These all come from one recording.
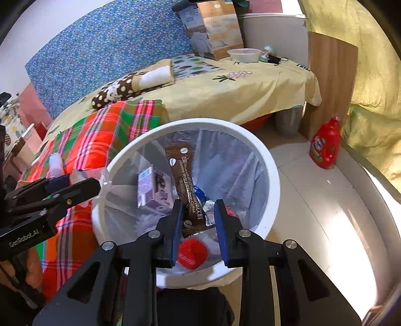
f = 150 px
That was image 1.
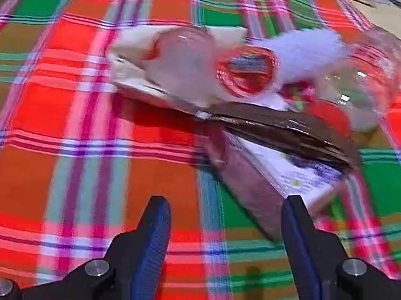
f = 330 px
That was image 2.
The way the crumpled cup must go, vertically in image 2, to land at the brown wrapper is down.
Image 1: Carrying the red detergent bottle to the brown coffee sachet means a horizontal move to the left in the frame.
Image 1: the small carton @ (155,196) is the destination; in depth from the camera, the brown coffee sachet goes farther
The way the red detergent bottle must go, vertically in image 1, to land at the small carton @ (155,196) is down.
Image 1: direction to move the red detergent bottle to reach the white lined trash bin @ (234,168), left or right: left
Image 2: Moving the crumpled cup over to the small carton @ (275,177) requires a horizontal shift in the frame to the right.
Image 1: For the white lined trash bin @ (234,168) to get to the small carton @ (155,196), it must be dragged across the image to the left.
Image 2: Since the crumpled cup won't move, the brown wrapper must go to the left in the image to meet it.
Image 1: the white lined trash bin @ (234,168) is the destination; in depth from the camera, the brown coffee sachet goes farther
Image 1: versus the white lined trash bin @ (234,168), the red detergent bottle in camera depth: farther
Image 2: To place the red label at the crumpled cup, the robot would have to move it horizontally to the left in the image.
